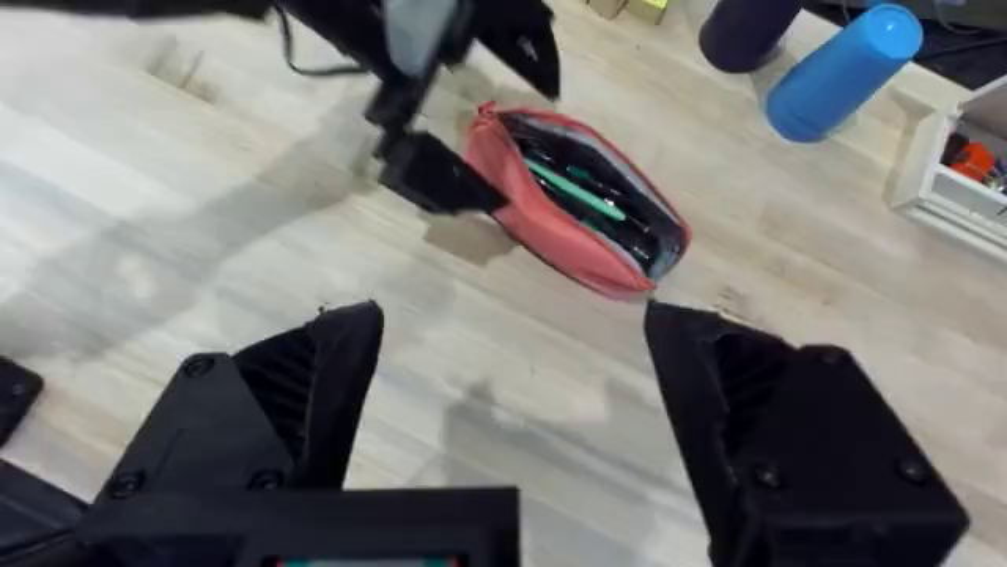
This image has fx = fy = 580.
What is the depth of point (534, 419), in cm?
53.3
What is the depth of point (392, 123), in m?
0.387
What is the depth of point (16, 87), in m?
0.555
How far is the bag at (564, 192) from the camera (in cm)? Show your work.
Physical size ≈ 21.9 cm
Opposite edges: (475, 119), (664, 274)
Apparent size = √((664 − 475)² + (274 − 119)²) = 244 px
Distance = focal length × physical size / apparent size = 580 × 21.9 / 244 = 52.1 cm
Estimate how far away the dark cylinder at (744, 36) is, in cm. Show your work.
Physical size ≈ 8.1 cm
Opposite edges: (700, 36), (781, 36)
Apparent size = 781 − 700 = 81 px
Distance = focal length × physical size / apparent size = 580 × 8.1 / 81 = 58.0 cm
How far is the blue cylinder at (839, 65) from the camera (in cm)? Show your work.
Physical size ≈ 6.3 cm
Opposite edges: (822, 46), (868, 98)
Apparent size = √((868 − 822)² + (98 − 46)²) = 69 px
Distance = focal length × physical size / apparent size = 580 × 6.3 / 69 = 53.0 cm
